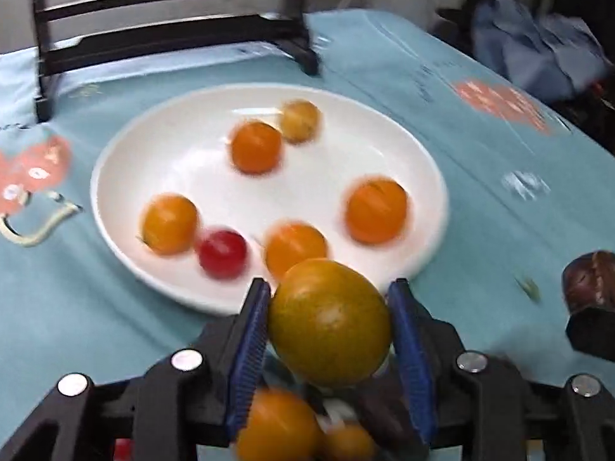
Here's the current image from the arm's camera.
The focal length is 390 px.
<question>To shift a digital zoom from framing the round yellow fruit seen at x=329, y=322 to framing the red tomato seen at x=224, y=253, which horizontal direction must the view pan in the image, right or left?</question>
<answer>left</answer>
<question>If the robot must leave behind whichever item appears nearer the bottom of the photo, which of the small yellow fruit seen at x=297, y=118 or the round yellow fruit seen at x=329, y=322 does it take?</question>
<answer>the small yellow fruit</answer>
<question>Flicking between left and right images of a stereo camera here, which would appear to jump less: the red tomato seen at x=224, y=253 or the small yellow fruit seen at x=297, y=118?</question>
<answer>the small yellow fruit</answer>
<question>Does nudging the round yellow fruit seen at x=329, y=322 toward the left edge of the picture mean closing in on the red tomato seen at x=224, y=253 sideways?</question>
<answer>yes</answer>
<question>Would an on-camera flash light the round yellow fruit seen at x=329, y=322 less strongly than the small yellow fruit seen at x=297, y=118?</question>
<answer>no</answer>
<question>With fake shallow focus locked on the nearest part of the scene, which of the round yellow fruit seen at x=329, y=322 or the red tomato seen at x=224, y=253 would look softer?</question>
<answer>the red tomato</answer>
